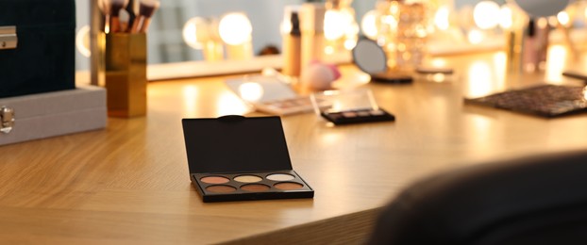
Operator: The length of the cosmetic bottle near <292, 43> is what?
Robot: 0.12 meters
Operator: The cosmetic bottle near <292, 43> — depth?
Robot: 2.35 meters
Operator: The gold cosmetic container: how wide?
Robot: 0.06 meters
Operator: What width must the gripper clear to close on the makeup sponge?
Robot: 0.05 meters
